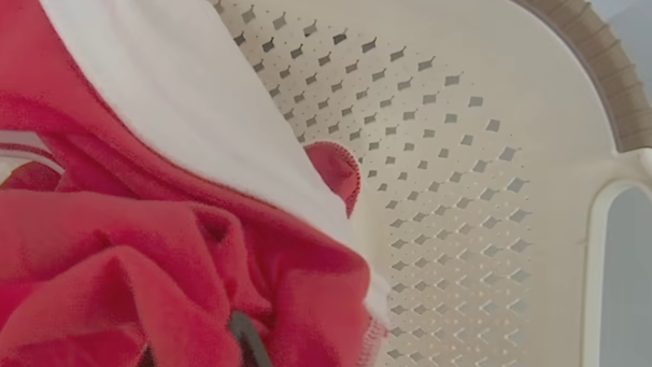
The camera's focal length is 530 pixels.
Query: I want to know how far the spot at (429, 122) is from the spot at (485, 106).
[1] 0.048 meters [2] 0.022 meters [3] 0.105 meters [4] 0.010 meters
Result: [2] 0.022 meters
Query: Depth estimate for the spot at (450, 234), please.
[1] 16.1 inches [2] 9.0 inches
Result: [2] 9.0 inches
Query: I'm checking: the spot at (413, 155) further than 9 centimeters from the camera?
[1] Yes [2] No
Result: [1] Yes
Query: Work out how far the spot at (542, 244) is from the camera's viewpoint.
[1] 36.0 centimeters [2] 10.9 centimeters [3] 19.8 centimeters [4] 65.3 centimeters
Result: [3] 19.8 centimeters
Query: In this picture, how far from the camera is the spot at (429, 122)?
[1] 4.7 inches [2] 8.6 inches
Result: [2] 8.6 inches
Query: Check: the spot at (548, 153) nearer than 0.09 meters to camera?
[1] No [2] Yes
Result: [1] No
